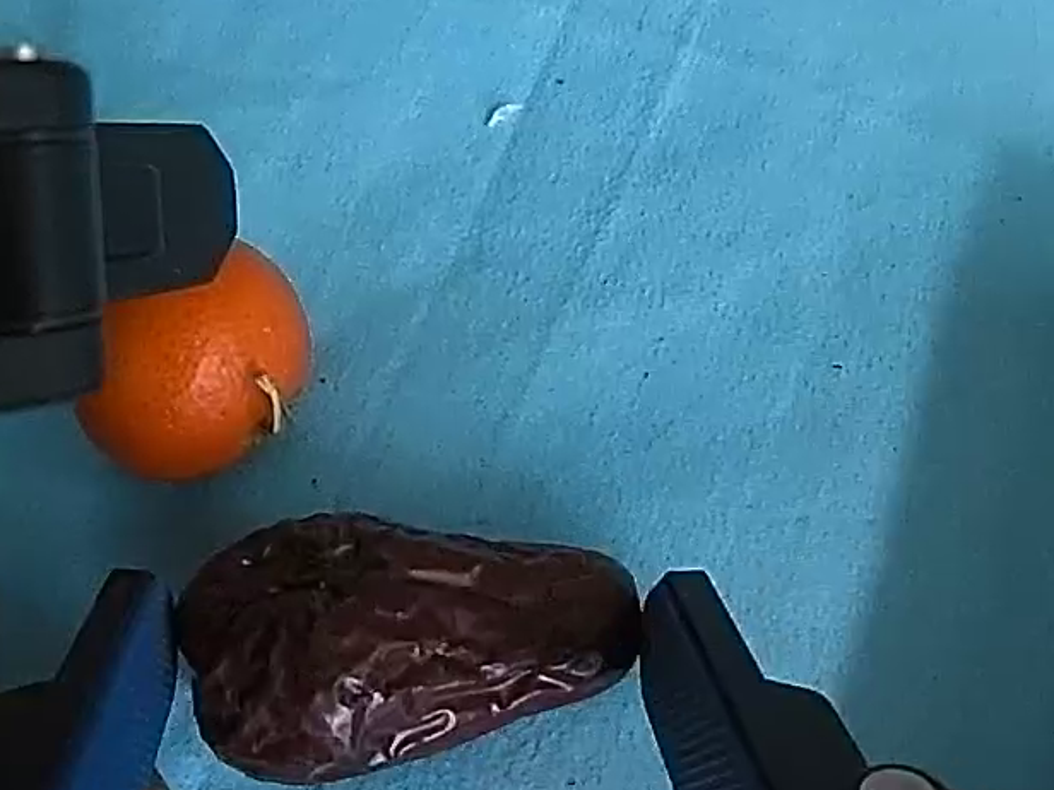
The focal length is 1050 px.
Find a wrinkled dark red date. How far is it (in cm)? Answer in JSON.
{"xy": [341, 643], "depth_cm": 11.1}
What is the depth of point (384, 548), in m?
0.120
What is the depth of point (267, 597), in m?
0.115
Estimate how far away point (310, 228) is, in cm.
17.5
